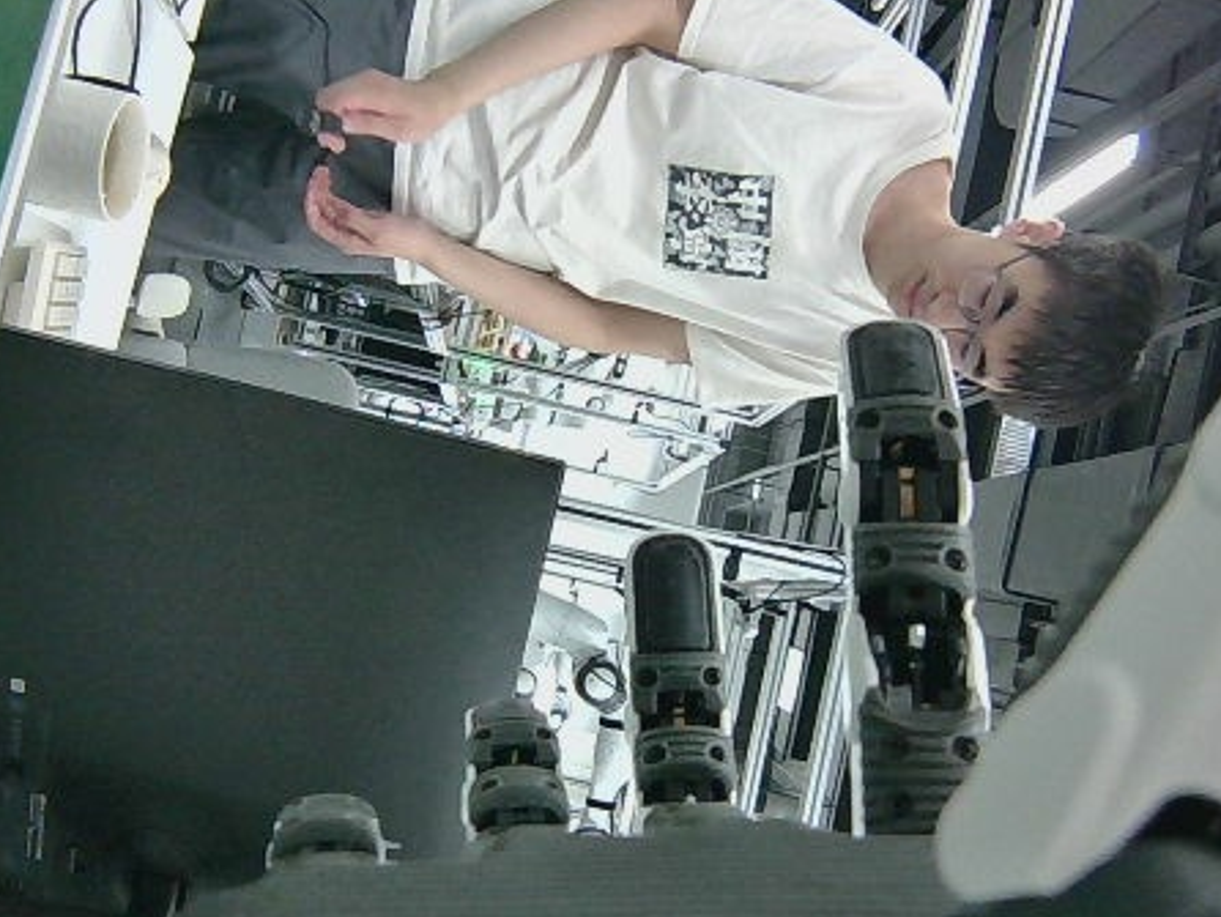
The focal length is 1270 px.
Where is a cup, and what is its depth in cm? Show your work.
Pixel: (94, 160)
Edge pixels: (88, 214), (115, 88)
Apparent size = √((115 − 88)² + (214 − 88)²) = 129 px
Physical size ≈ 8.3 cm
Depth = focal length × physical size ÷ apparent size = 1270 × 8.3 ÷ 129 = 81.7 cm
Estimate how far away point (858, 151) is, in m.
1.525
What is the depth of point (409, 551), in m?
0.614
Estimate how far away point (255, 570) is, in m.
0.616
